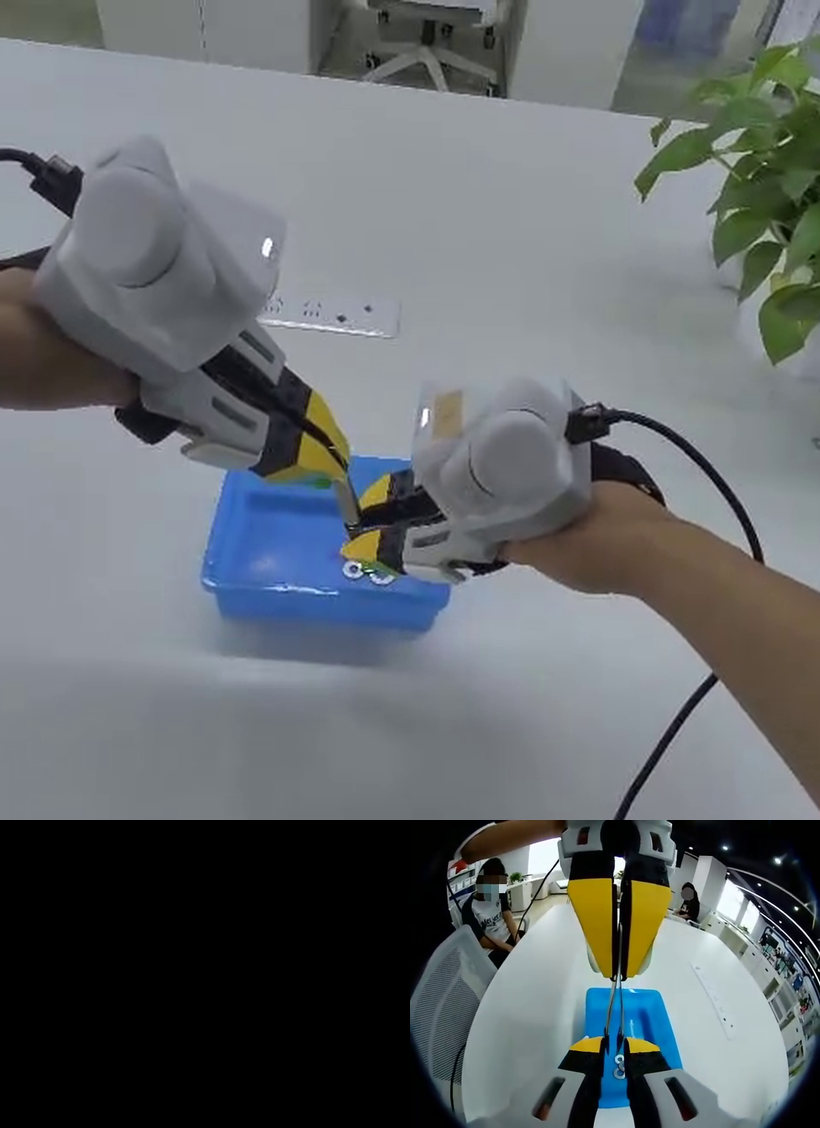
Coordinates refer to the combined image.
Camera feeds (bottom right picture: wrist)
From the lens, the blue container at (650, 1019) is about 0.231 metres away.
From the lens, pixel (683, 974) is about 0.366 metres away.
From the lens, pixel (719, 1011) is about 0.284 metres away.
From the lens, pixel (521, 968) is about 0.271 metres away.
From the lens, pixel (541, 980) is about 0.260 metres away.
